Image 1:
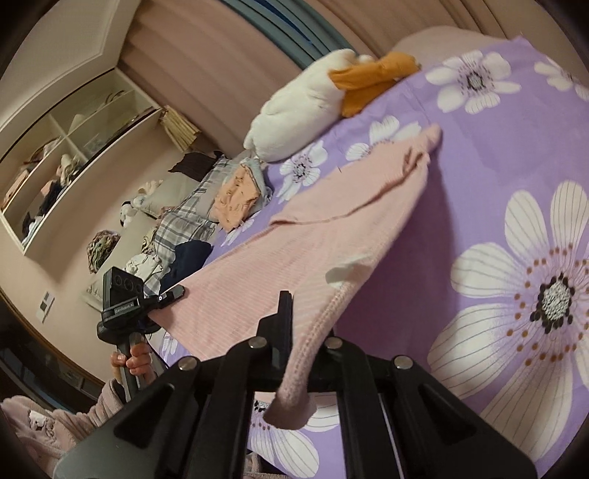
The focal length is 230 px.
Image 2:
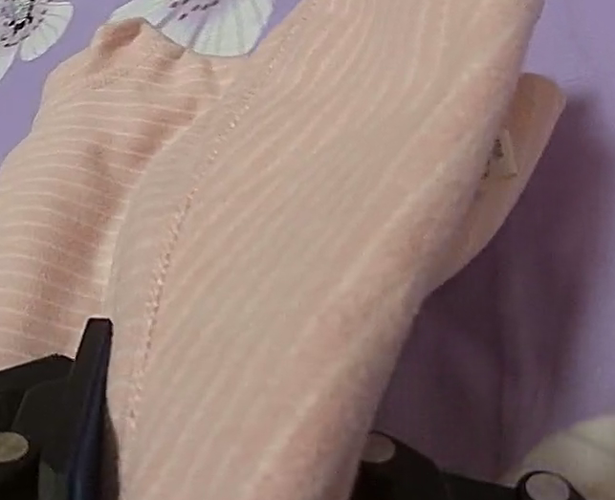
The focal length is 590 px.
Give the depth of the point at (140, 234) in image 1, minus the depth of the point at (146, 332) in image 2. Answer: 1.165 meters
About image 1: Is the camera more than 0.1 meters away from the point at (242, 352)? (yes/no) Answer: no
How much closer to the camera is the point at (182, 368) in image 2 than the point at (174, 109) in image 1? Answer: 1.367 meters
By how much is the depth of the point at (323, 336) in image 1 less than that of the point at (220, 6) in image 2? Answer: 0.242 meters
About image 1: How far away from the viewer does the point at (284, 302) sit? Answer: 0.115 meters
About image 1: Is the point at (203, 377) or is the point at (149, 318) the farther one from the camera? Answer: the point at (149, 318)
